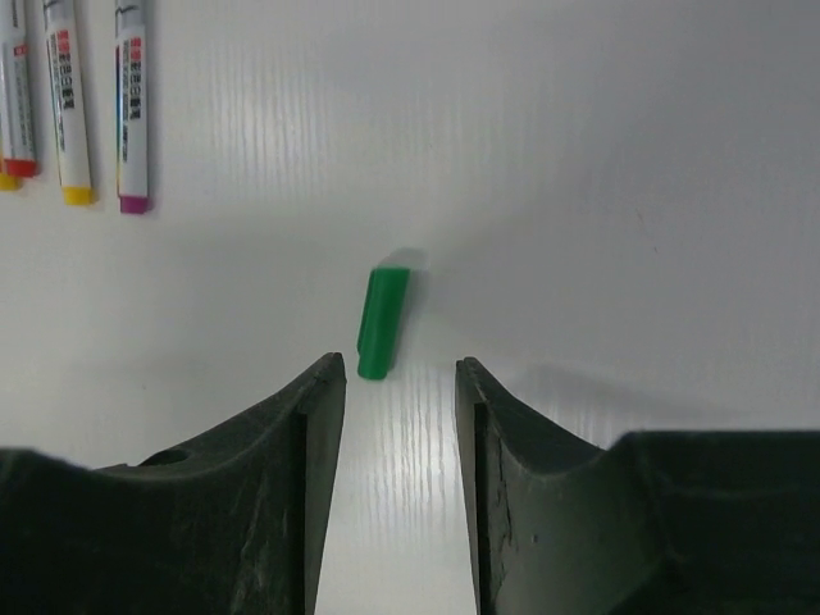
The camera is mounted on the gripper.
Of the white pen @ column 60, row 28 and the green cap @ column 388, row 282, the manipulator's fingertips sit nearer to the green cap.
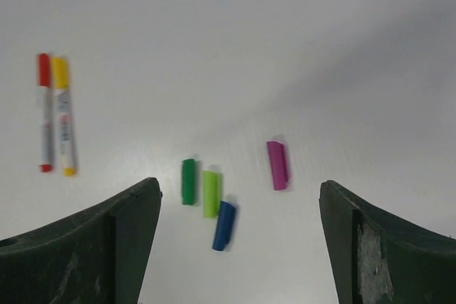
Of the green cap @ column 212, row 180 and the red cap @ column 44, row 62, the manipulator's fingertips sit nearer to the green cap.
